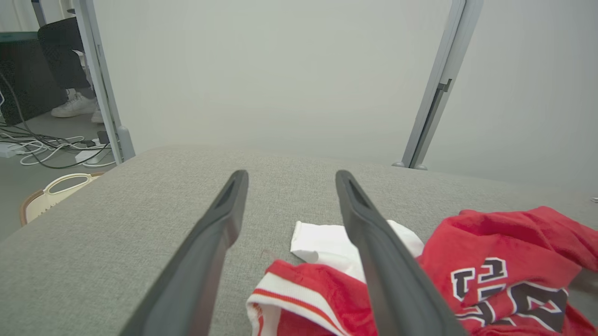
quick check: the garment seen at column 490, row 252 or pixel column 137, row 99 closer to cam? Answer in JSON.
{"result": "garment seen at column 490, row 252"}
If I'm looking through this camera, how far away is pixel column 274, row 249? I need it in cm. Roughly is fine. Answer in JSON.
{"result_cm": 23}
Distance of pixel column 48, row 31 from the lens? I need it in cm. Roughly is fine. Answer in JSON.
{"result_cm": 122}
